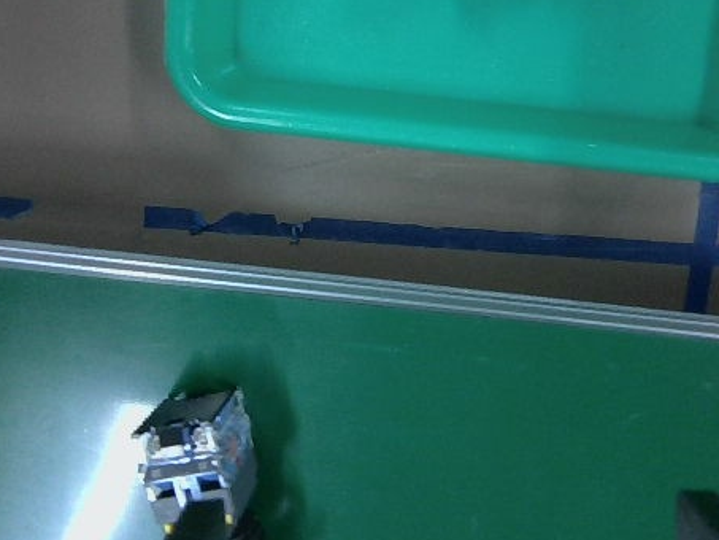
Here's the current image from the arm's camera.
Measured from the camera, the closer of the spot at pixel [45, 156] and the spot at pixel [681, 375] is the spot at pixel [681, 375].
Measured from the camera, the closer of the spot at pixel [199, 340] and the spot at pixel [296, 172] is the spot at pixel [199, 340].
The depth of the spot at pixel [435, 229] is 0.326 meters.
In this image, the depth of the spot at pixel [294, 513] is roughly 0.290 meters.
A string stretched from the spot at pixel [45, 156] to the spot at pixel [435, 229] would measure 0.177 meters.
